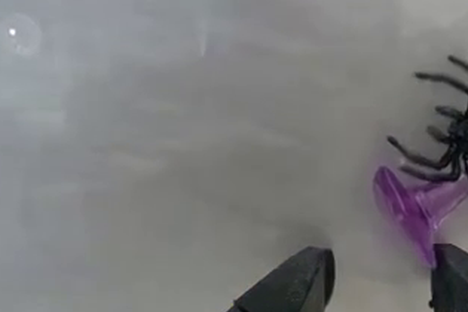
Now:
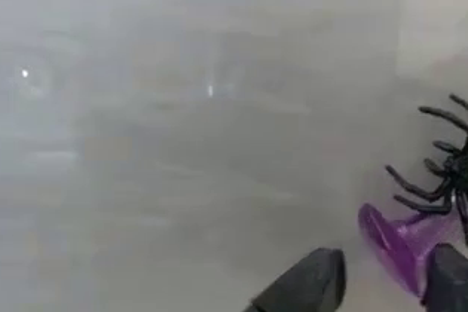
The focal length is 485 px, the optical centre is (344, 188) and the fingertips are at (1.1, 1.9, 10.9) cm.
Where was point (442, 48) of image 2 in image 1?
[442, 10]
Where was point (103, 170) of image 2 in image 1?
[93, 134]
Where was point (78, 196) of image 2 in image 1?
[67, 162]
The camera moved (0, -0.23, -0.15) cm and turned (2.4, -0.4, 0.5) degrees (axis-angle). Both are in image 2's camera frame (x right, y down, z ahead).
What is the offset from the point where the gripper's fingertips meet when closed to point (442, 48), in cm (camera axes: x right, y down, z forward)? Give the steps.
Match in image 1: (442, 10)
Lens distortion: small
Corrected for the turn = (442, 10) rotated by (-2.4, 0.4, -0.5) degrees = (443, 32)
Disparity in y = 32 - 48 = -16 px
Pixels from centre = 32 - 188 = -156 px
Depth = (focal length × move down - pixels from centre × move ahead) / disparity = (485 × (-0.23) - (-156) × (-0.15)) / (-16) = (-111.55 - 23.4) / (-16) = -134.95 / (-16) = 8.4 cm
Right of the camera = (x - centre x) × depth / focal length = (442 - 344) × 8.4 / 485 = 1.7 cm
Down from the camera = (y - centre y) × depth / focal length = (48 - 188) × 8.4 / 485 = -2.4 cm
From the fingertips = (right, down, depth) - fingertips = (1.7, -2.4, 8.4) - (1.1, 1.9, 10.9) = (0.6, -4.3, -2.5) cm
If I closed now, would that point be between the fingertips? no
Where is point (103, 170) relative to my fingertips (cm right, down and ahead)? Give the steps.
Match in image 1: (93, 134)
Lens distortion: small
Corrected for the turn = (93, 134) rotated by (-2.4, 0.4, -0.5) degrees = (98, 157)
Disparity in y = 157 - 170 = -13 px
Pixels from centre = 157 - 188 = -31 px
Depth = (focal length × move down - pixels from centre × move ahead) / disparity = (485 × (-0.23) - (-31) × (-0.15)) / (-13) = (-111.55 - 4.65) / (-13) = -116.2 / (-13) = 8.9 cm
Right of the camera = (x - centre x) × depth / focal length = (103 - 344) × 8.9 / 485 = -4.4 cm
Down from the camera = (y - centre y) × depth / focal length = (170 - 188) × 8.9 / 485 = -0.3 cm
From the fingertips = (right, down, depth) - fingertips = (-4.4, -0.3, 8.9) - (1.1, 1.9, 10.9) = (-5.5, -2.2, -2.0) cm
If I closed now, would that point be between the fingertips? no
